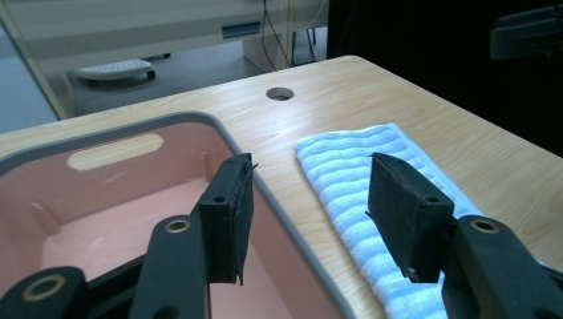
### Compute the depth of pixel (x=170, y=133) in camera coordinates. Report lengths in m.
Approx. 0.295 metres

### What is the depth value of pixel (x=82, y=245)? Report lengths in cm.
Approx. 27.2 centimetres

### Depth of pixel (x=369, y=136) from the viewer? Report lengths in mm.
Approx. 395 millimetres

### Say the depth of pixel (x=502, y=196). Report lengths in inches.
Approx. 13.2 inches

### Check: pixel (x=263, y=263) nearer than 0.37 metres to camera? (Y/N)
Y

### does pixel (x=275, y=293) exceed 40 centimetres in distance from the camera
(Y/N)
N

